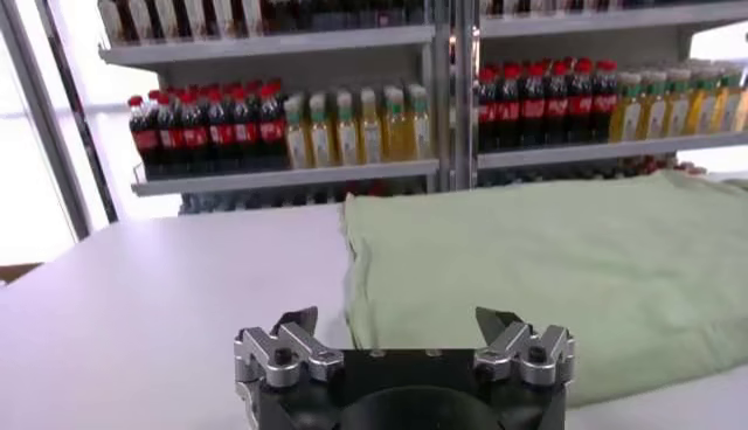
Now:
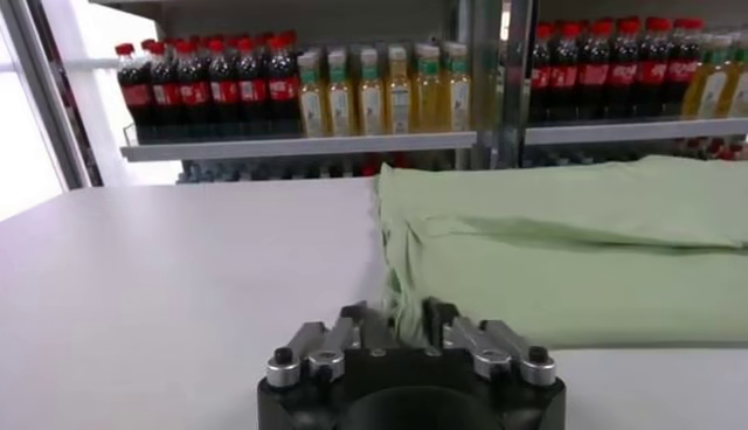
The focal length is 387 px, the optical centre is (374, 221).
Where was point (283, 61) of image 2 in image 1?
[271, 106]
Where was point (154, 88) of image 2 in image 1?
[161, 133]
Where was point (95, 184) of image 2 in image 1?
[111, 220]
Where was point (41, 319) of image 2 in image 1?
[129, 302]
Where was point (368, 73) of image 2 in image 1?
[344, 114]
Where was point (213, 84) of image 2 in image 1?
[211, 128]
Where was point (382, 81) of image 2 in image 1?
[356, 120]
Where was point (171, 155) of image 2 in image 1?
[175, 190]
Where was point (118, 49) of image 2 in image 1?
[130, 101]
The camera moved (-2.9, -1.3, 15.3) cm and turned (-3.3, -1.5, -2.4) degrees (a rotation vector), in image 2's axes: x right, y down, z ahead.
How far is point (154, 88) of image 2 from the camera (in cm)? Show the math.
Same point in image 1: (161, 133)
Lens distortion: small
Corrected for the turn = (161, 133) rotated by (3.3, 1.5, 2.4) degrees = (175, 102)
Parallax in x = 175 − 154 = 21 px
Pixels from centre = 175 − 374 = -199 px
Depth = (focal length × move right − pixels from centre × move ahead) / parallax = (387 × (-2.9) − (-199) × 15.3) / 21 = (-1122.3 − (-3044.7)) / 21 = 1922.4 / 21 = 91.5 cm
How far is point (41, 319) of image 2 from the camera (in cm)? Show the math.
Same point in image 1: (129, 302)
Lens distortion: small
Corrected for the turn = (129, 302) rotated by (3.3, 1.5, 2.4) degrees = (143, 268)
Parallax in x = 143 − 41 = 102 px
Pixels from centre = 143 − 374 = -231 px
Depth = (focal length × move right − pixels from centre × move ahead) / parallax = (387 × (-2.9) − (-231) × 15.3) / 102 = (-1122.3 − (-3534.3)) / 102 = 2412 / 102 = 23.6 cm
